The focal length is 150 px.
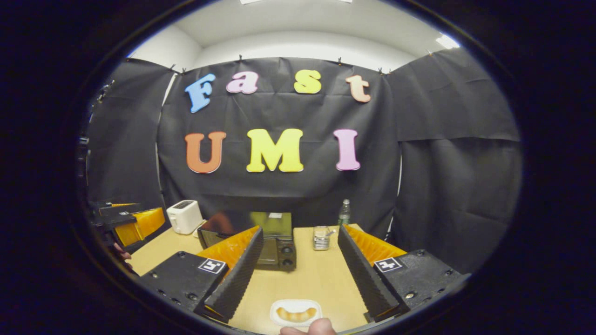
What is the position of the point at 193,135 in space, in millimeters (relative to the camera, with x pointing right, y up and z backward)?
(-680, 266, -778)

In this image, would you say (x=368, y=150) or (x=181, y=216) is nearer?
(x=181, y=216)

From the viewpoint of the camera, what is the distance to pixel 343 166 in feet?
3.22

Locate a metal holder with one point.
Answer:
[320,238]

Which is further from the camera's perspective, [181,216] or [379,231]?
[379,231]

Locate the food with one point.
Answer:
(296,316)

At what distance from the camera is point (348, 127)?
38.81 inches

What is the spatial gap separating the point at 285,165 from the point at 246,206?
400 millimetres

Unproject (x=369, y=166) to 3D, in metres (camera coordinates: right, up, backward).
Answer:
(0.539, 0.039, -1.026)

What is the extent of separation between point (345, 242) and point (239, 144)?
3.033 feet

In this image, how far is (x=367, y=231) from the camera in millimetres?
1045

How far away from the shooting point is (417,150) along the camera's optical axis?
801mm

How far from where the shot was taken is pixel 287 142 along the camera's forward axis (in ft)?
3.12

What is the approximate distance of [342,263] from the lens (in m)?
0.49

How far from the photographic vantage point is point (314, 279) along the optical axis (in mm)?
402

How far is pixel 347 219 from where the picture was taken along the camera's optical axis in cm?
78.5

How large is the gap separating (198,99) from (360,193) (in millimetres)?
1391

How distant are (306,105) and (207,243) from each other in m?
1.05

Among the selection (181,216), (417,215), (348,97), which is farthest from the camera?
(348,97)
